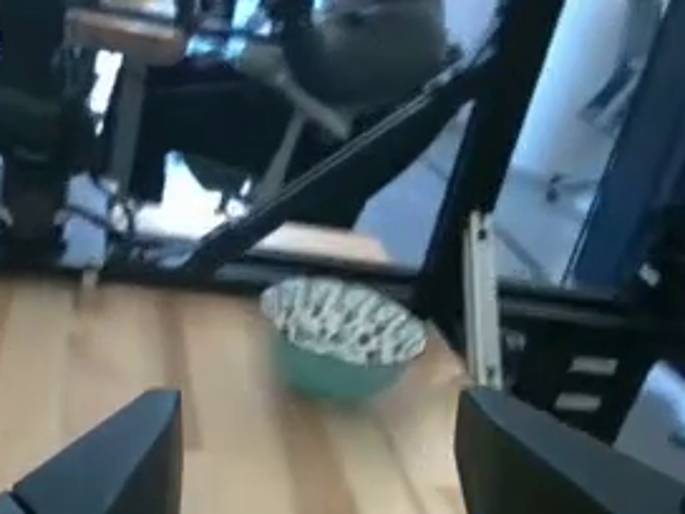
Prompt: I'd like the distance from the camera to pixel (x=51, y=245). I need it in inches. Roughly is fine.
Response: 25

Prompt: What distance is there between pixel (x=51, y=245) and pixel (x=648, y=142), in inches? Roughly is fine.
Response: 116

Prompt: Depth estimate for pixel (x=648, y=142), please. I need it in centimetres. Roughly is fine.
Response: 321

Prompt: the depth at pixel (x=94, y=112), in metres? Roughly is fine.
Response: 0.61

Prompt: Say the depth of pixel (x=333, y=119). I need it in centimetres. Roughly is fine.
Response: 213

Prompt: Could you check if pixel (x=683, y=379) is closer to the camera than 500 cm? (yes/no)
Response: yes

